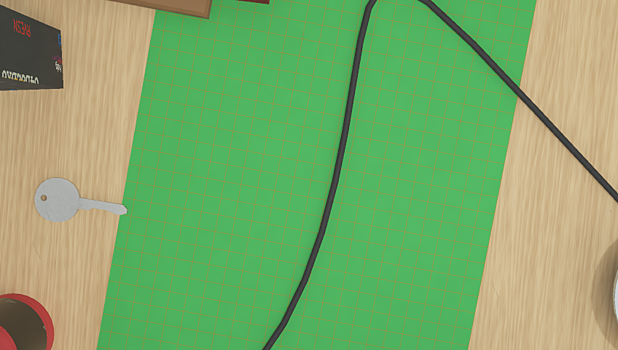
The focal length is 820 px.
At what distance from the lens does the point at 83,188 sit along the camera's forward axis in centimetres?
51.6

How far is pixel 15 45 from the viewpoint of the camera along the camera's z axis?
0.43 meters

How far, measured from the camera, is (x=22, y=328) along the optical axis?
0.47m

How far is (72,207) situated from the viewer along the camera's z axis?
0.51 m

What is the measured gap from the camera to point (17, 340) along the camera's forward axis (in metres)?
0.46

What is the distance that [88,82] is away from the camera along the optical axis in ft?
1.68

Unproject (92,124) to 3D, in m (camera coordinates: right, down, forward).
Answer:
(-0.136, -0.032, 0.514)

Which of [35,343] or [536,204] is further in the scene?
[536,204]

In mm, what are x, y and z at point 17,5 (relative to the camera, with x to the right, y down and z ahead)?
(-181, -105, 510)

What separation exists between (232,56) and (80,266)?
0.16 meters

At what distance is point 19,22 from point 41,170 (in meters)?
0.11

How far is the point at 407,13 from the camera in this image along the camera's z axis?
51.1 cm

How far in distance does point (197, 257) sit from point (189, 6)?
0.15 m

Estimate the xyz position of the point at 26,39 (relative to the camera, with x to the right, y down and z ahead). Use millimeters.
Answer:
(-153, -73, 445)

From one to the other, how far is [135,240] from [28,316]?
7.7 cm

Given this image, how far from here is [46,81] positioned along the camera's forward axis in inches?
18.78

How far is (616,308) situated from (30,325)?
13.66 inches

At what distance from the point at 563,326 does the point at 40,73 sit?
0.35 metres

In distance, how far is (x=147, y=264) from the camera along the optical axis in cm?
51.8
